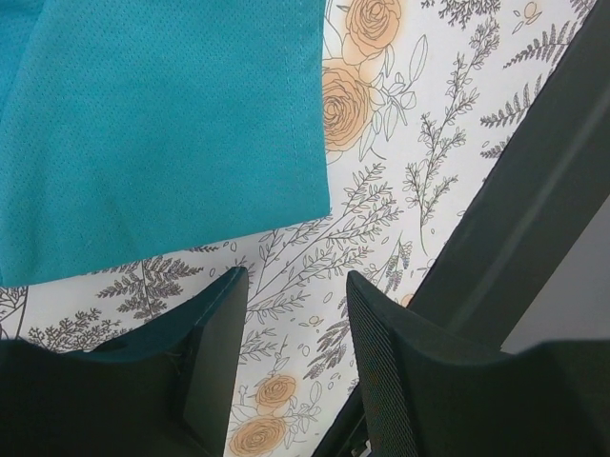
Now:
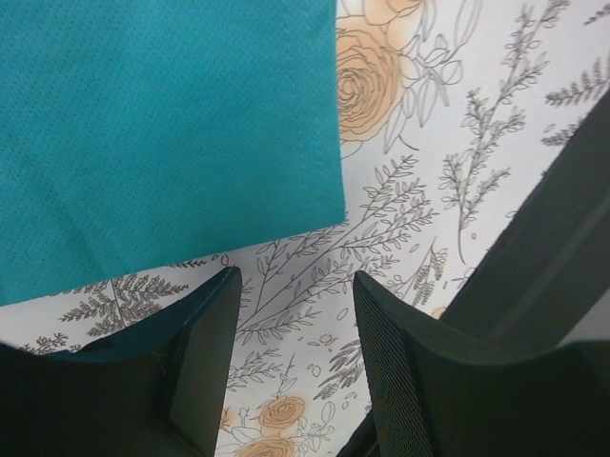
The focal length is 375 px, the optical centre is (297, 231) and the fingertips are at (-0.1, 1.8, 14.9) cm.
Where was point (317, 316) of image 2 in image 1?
[307, 299]
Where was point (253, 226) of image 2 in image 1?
[257, 217]
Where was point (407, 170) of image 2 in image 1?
[377, 175]
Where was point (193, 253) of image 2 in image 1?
[209, 239]
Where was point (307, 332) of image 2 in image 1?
[298, 313]
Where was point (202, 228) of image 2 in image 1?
[218, 218]
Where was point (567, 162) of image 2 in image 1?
[501, 171]
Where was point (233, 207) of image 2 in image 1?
[243, 201]
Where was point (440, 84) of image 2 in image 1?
[400, 108]
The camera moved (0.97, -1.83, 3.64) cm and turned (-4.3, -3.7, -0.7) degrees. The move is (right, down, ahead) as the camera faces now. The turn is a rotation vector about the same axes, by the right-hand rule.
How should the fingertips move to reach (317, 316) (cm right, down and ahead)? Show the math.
Match in image 1: (307, 299)
Lens distortion: small
Without the rotation = (307, 299) rotated by (4.3, 3.7, 0.7) degrees = (330, 271)
Parallax in y = 271 - 316 = -45 px
Pixels from centre = 271 - 231 = 40 px
Depth = (focal length · move down - pixels from centre · move ahead) / parallax = (375 · (-1.83) - 40 · 3.64) / (-45) = (-686.25 - 145.6) / (-45) = -831.85 / (-45) = 18.5 cm
Right of the camera = (x - centre x) · depth / focal length = (317 - 297) · 18.5 / 375 = 1.0 cm
Down from the camera = (y - centre y) · depth / focal length = (316 - 231) · 18.5 / 375 = 4.2 cm
From the fingertips = (right, down, depth) - fingertips = (1.0, 4.2, 18.5) - (-0.1, 1.8, 14.9) = (1.1, 2.4, 3.6) cm
Between the fingers? no
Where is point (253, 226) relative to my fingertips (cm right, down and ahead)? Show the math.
Match in image 1: (257, 217)
Lens distortion: small
Without the rotation = (257, 217) rotated by (4.3, 3.7, 0.7) degrees = (282, 188)
Parallax in y = 188 - 226 = -38 px
Pixels from centre = 188 - 231 = -43 px
Depth = (focal length · move down - pixels from centre · move ahead) / parallax = (375 · (-1.83) - (-43) · 3.64) / (-38) = (-686.25 - (-156.52)) / (-38) = -529.73 / (-38) = 13.9 cm
Right of the camera = (x - centre x) · depth / focal length = (253 - 297) · 13.9 / 375 = -1.6 cm
Down from the camera = (y - centre y) · depth / focal length = (226 - 231) · 13.9 / 375 = -0.2 cm
From the fingertips = (right, down, depth) - fingertips = (-1.6, -0.2, 13.9) - (-0.1, 1.8, 14.9) = (-1.5, -2.0, -1.0) cm
Between the fingers? no
